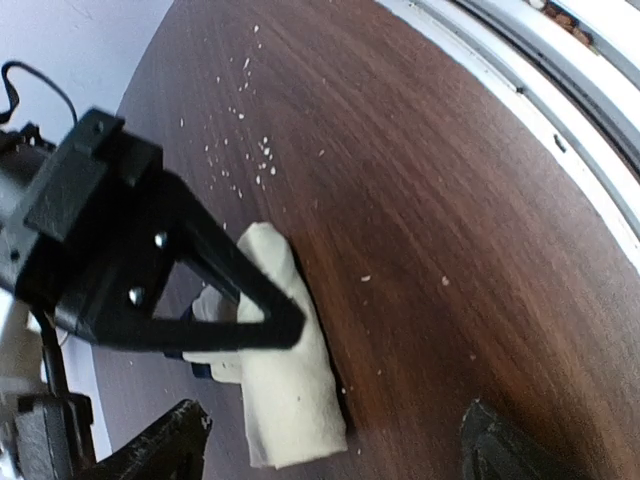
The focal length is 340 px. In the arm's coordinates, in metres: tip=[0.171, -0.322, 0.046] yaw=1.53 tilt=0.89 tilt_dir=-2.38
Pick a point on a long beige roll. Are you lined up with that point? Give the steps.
Long beige roll: at (294, 422)
Where the gripper would land, going straight down: (394, 398)
Error right in the picture: about -0.025 m
Error up in the picture: about -0.008 m
Picture right, in the arm's axes = (cos(yaw), sin(yaw)) = (cos(1.53), sin(1.53)) = (0.041, 0.999)
Picture up, in the arm's axes = (-sin(yaw), cos(yaw)) = (-0.999, 0.041)
Move = error right * picture right + error up * picture up = -0.025 * (0.041, 0.999) + (-0.008) * (-0.999, 0.041) = (0.007, -0.025) m
Goal = tip + move = (0.171, -0.322) + (0.007, -0.025) = (0.178, -0.347) m
Length of the move = sqrt(0.007^2 + (-0.025)^2) = 0.026 m
Lined up (within 0.02 m)? 0.026 >= 0.02, so no
